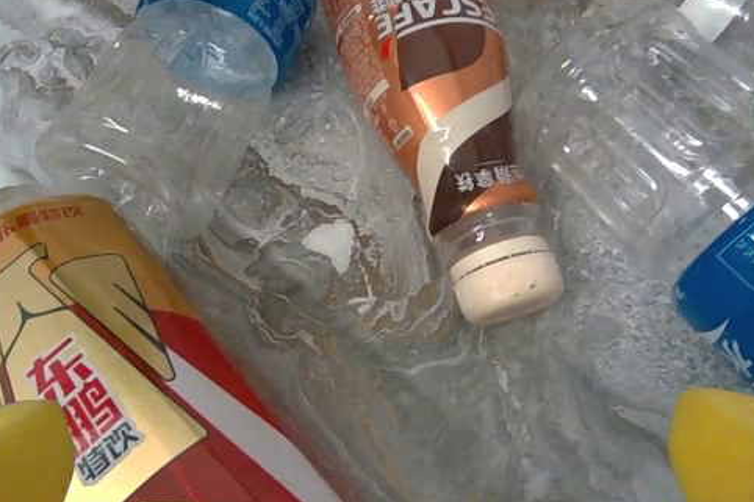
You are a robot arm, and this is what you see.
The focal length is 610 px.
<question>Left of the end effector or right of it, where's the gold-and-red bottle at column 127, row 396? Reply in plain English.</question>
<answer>Should be left.</answer>
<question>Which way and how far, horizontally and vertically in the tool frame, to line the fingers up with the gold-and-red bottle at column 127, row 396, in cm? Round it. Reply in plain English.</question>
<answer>Shift 6 centimeters to the left and 3 centimeters down.</answer>
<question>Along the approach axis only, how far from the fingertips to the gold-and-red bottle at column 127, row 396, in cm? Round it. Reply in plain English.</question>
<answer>4 centimeters from the fingertips.</answer>
